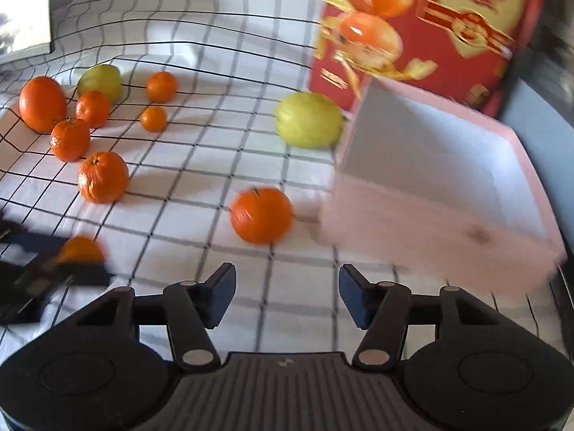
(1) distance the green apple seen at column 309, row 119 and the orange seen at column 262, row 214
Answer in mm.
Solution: 116 millimetres
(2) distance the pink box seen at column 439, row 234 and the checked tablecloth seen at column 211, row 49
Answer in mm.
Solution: 351 millimetres
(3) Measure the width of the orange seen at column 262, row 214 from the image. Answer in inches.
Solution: 1.8 inches, roughly.
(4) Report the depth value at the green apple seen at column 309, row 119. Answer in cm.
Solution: Roughly 27.0 centimetres from the viewpoint.
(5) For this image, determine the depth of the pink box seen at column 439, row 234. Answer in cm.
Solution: Its depth is about 17.9 centimetres.
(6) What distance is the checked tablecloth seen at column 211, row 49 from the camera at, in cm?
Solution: The depth is 35.9 centimetres.
